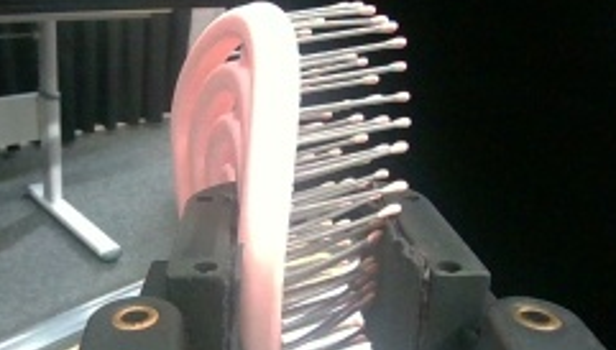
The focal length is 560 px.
Seen from the camera, the surface at [532, 182] lies at a depth of 118.4 cm.
Of the surface at [129, 134] and the surface at [561, 205], the more distant from the viewpoint is the surface at [129, 134].
The distance between the lens and the surface at [80, 93] is 223.2 cm.
The depth of the surface at [561, 144] exceeds that of the surface at [37, 6] by 16.0 cm.
The segment joining the surface at [37, 6] and the surface at [532, 182] has a length of 102.0 cm.
From the viewpoint of this photo, the surface at [180, 3] is 123.2 cm away.
The distance of the surface at [80, 93] from the surface at [561, 205] is about 184.0 cm.
The surface at [129, 134] lies at a distance from the surface at [561, 144] of about 183.3 cm.
